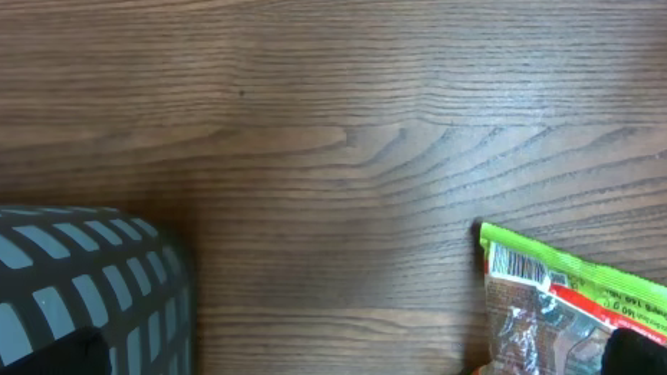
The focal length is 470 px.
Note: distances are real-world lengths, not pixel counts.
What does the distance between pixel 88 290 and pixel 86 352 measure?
112mm

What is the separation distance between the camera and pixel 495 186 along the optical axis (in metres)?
0.30

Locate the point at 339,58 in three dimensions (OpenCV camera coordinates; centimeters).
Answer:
(0.5, -8.6, 31.0)

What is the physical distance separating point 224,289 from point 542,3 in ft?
0.94

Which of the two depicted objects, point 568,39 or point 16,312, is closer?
point 16,312

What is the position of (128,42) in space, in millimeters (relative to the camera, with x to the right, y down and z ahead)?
(-141, -100, 325)

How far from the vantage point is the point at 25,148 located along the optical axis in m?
0.34

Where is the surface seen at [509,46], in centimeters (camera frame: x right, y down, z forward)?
(11.4, -9.1, 29.7)

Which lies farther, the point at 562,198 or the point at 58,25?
the point at 58,25

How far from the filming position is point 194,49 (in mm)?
320

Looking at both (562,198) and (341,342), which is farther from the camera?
(341,342)

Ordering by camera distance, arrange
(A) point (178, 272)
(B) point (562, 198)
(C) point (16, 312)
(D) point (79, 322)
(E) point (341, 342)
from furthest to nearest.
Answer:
1. (E) point (341, 342)
2. (B) point (562, 198)
3. (A) point (178, 272)
4. (D) point (79, 322)
5. (C) point (16, 312)

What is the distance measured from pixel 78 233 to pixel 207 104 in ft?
0.46

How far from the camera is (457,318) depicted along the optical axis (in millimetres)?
314

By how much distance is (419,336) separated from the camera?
0.32 meters

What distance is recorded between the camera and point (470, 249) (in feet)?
1.01

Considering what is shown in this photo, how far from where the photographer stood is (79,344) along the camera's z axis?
0.08m

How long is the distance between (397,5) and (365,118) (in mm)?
76

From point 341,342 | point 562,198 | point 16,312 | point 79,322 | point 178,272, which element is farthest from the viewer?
point 341,342

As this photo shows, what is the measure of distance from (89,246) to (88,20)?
197 millimetres

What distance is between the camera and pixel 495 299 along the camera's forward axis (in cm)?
27.4

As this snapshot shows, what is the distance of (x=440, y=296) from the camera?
31.4 cm

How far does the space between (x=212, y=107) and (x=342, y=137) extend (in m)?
0.09
